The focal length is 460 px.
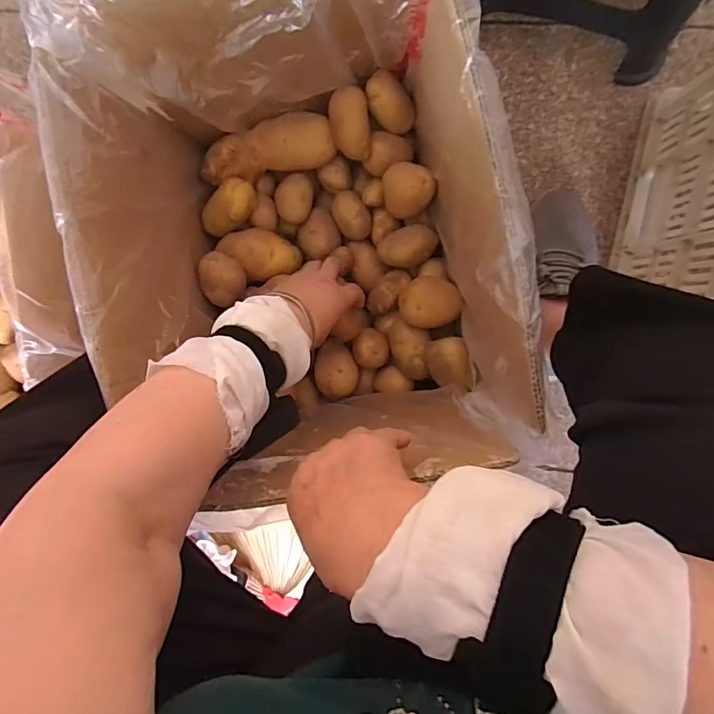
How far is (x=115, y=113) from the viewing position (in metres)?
0.380

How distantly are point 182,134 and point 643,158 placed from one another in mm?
579

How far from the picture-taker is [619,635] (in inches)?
6.63

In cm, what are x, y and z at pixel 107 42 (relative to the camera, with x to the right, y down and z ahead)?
(-20.6, -25.9, 35.0)

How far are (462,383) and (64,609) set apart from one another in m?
0.377

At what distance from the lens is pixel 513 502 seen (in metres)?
0.199

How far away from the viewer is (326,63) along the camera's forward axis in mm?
434

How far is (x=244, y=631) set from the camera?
1.108 ft

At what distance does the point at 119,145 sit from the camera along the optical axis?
375 mm

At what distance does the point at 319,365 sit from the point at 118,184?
0.293m

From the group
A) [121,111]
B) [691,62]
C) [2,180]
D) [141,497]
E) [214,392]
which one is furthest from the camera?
[691,62]

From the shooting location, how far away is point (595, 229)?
636 millimetres

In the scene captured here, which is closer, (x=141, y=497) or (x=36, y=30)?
(x=141, y=497)

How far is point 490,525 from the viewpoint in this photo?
0.194 metres

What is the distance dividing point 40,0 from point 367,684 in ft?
1.638

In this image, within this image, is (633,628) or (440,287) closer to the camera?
(633,628)

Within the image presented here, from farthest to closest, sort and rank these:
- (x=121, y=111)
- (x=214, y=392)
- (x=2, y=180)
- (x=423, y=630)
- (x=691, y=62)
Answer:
(x=691, y=62) > (x=2, y=180) > (x=121, y=111) > (x=214, y=392) > (x=423, y=630)

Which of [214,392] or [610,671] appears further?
[214,392]

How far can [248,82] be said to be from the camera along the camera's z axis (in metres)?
0.428

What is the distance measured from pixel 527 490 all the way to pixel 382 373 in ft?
1.243

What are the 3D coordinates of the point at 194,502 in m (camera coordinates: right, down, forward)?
(-0.105, 0.091, 0.289)

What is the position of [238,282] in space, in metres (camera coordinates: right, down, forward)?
(-0.140, -0.088, 0.518)
